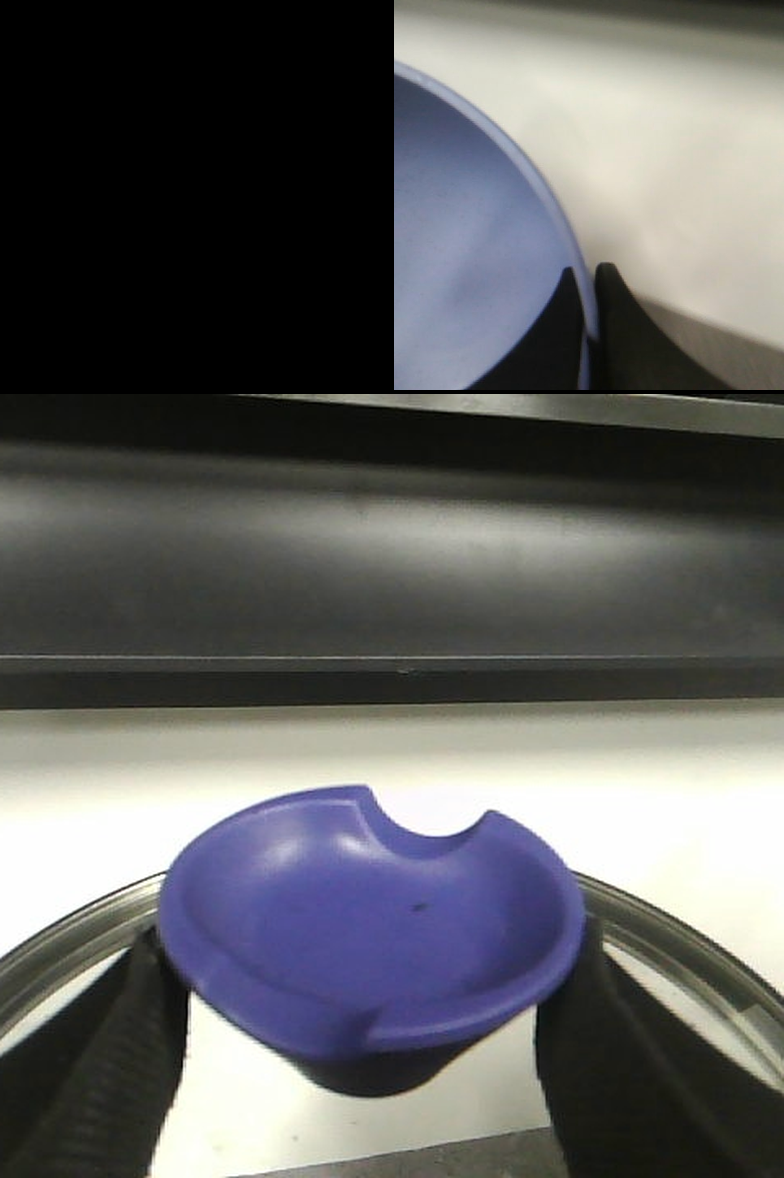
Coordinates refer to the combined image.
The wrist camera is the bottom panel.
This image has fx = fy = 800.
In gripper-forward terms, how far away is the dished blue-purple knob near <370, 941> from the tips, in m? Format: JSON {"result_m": 0.006}
